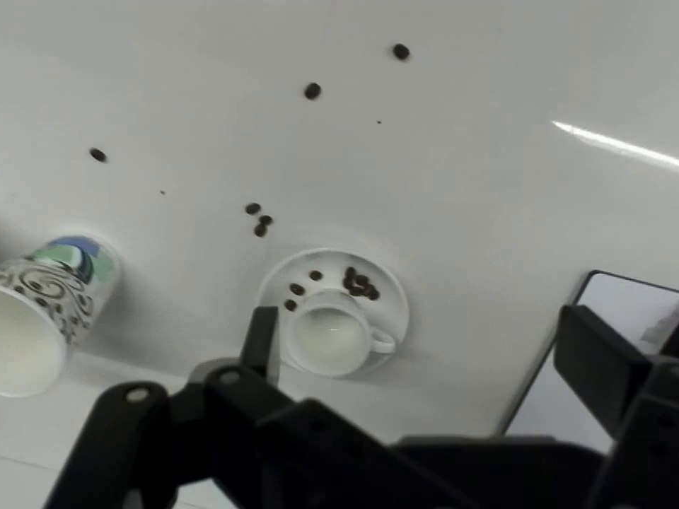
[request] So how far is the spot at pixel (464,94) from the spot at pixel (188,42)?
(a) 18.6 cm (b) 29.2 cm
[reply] a
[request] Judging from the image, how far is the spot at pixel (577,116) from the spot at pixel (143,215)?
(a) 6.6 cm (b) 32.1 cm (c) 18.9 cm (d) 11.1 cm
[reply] b
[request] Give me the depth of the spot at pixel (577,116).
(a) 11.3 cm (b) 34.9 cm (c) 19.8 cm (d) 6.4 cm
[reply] b
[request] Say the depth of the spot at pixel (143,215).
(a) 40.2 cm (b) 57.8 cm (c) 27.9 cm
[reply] a
